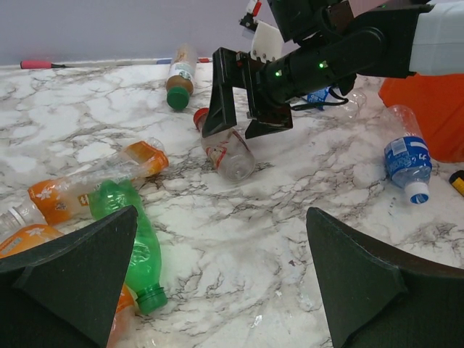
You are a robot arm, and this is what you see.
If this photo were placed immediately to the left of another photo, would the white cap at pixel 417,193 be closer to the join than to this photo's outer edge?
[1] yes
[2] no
[1]
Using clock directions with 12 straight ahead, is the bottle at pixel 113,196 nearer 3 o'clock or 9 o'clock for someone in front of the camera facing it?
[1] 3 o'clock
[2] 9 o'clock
[1]
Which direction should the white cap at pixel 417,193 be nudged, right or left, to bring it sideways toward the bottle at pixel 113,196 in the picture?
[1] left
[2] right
[1]
